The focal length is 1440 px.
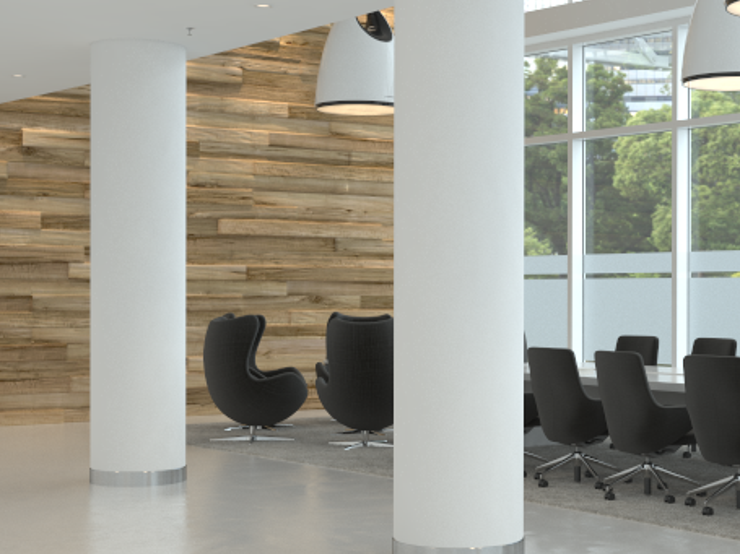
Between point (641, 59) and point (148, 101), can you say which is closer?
point (148, 101)

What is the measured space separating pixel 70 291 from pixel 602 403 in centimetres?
752

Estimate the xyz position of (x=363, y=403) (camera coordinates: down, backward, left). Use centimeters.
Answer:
(108, -1226, 5)

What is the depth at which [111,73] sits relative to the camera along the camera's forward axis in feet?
33.5

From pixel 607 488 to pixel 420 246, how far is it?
9.38 feet

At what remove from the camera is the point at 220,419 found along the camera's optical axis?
1548 cm

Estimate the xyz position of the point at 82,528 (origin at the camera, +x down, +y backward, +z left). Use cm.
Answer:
(143, -835, 162)

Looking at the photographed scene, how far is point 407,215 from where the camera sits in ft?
23.4

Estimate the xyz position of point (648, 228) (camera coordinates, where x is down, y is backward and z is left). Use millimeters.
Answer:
(-540, -15711, -3065)

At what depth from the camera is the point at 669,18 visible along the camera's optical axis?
1522cm

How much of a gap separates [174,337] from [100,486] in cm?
115

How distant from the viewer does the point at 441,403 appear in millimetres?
6991

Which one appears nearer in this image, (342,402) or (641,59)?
(342,402)

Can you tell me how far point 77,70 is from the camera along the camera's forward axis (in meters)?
11.7

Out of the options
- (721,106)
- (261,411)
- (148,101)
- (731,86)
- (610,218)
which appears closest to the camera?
(148,101)

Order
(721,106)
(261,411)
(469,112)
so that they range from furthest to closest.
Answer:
(721,106) → (261,411) → (469,112)

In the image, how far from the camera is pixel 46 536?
8.09m

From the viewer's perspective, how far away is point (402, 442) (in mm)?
7142

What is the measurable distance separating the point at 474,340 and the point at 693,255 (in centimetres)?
873

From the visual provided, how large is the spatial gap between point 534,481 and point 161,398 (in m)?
2.67

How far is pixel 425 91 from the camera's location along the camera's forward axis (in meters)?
7.05

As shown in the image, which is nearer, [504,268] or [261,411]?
[504,268]

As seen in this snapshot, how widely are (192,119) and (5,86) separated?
356 centimetres
